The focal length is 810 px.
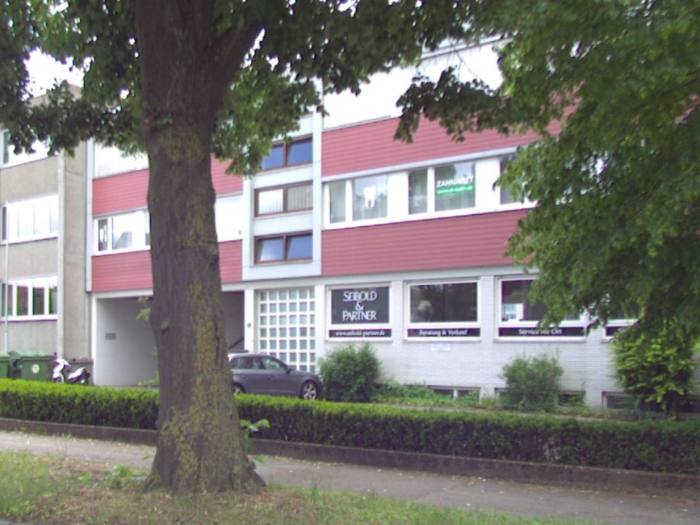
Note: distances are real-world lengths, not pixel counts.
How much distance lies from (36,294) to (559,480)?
30.0m

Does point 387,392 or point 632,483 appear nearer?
point 632,483

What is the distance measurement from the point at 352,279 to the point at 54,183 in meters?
13.9

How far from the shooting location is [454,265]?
75.9 feet

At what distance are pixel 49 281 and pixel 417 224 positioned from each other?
619 inches

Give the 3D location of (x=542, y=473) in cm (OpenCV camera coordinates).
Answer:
(210, 228, 932)

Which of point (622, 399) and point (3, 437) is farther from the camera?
point (622, 399)

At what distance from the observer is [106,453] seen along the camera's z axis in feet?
39.5

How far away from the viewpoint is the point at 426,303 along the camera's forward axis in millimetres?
25033

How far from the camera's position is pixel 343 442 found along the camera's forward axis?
430 inches

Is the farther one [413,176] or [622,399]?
[413,176]

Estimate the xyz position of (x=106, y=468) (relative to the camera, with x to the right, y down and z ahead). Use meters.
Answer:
(-3.21, 2.66, 10.21)

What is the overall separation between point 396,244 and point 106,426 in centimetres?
1248

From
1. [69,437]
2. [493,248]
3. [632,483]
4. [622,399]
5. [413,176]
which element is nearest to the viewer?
[632,483]

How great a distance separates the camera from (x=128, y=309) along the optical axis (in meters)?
32.3

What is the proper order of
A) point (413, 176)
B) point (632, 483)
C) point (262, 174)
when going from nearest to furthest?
point (632, 483) → point (262, 174) → point (413, 176)

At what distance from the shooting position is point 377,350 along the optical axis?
79.5 ft

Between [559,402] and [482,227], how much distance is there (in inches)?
196

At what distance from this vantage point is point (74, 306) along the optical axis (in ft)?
99.4

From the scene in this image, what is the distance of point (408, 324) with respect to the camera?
23973 millimetres

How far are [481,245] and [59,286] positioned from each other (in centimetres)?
1646

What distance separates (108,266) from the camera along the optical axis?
99.6 ft

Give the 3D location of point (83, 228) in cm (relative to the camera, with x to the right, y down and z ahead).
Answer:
(-1055, -136, 3104)
